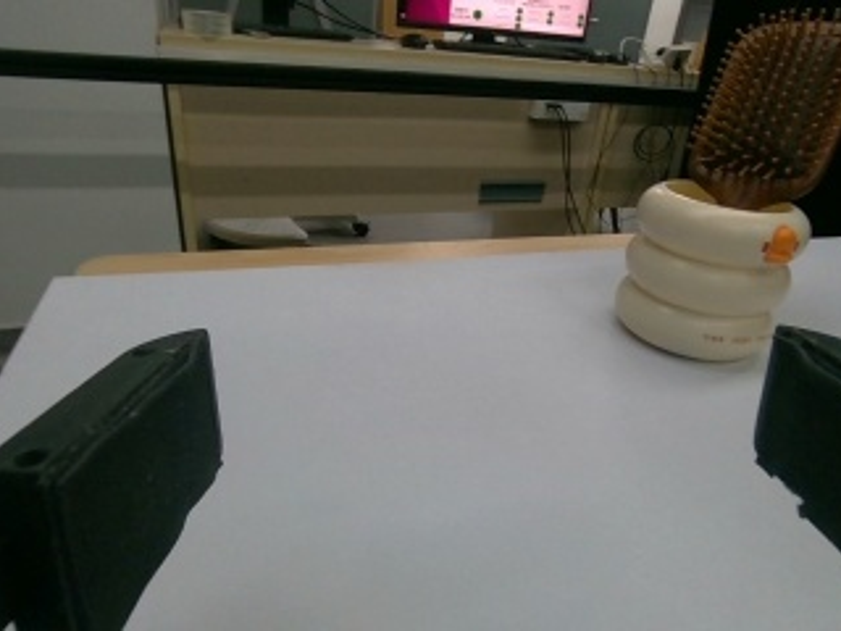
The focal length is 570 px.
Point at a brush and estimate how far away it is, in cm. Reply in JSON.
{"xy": [795, 61], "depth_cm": 35.9}
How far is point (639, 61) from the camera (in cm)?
180.5
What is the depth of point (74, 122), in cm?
119.9
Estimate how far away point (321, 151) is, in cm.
144.4
